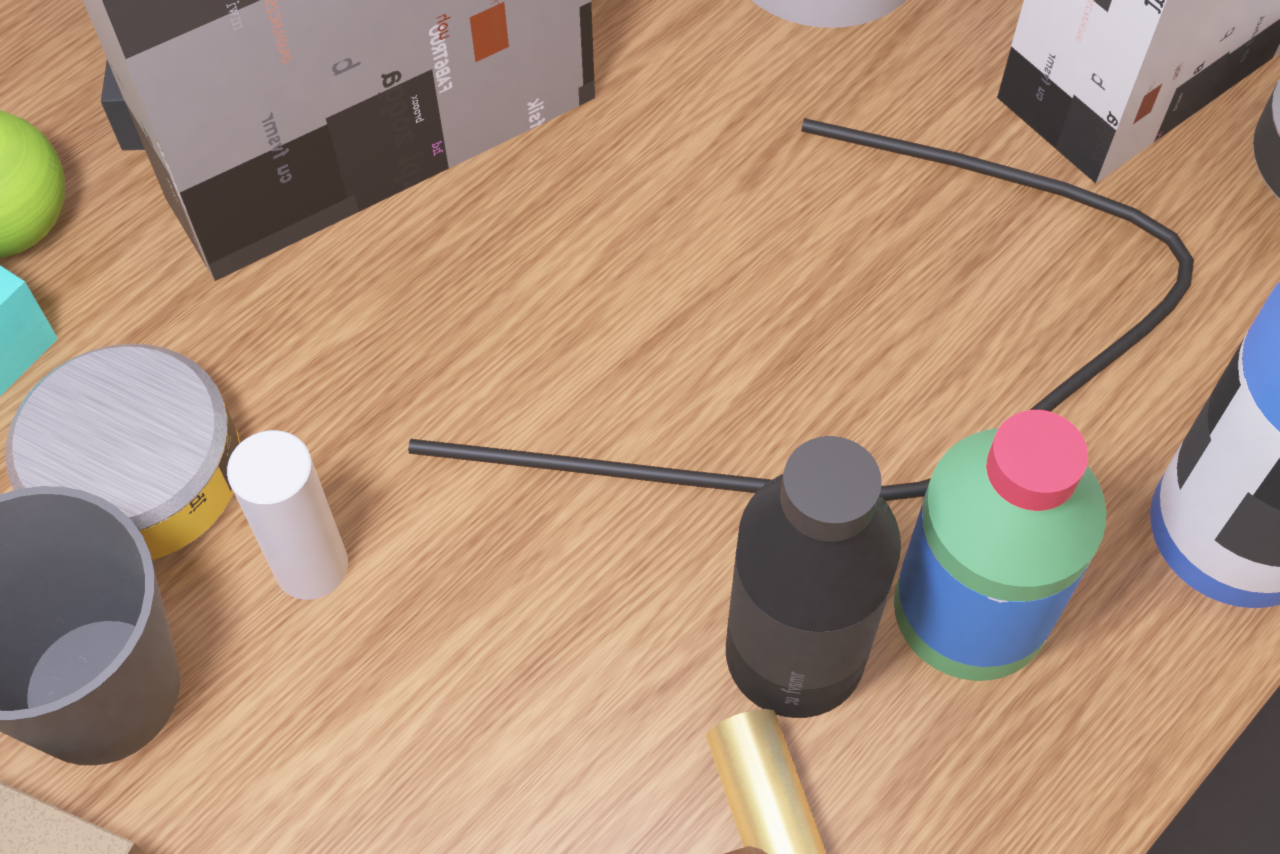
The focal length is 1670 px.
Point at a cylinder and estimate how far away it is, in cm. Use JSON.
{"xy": [288, 513], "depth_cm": 58.1}
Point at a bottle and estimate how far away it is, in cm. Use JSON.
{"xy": [999, 546], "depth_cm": 54.6}
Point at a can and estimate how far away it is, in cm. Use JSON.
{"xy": [130, 439], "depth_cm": 63.9}
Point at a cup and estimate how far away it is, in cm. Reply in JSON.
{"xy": [80, 629], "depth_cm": 63.5}
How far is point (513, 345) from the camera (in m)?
0.701
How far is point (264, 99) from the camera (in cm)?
64.7
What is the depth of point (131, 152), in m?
0.751
